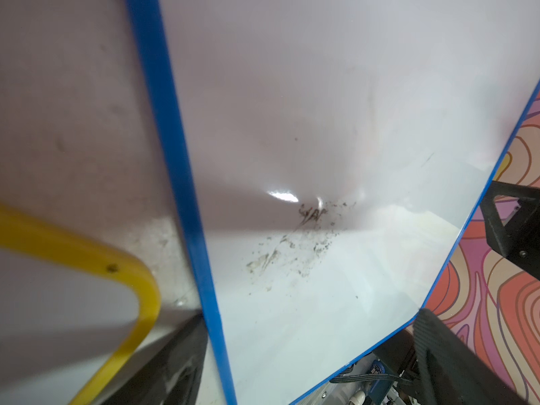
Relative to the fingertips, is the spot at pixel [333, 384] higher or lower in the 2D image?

lower

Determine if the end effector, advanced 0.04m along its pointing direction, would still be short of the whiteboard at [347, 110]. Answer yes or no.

no

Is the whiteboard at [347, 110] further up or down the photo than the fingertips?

up

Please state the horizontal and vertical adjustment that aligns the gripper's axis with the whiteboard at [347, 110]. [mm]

right 16mm and up 78mm

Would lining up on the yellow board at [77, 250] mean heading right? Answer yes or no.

no

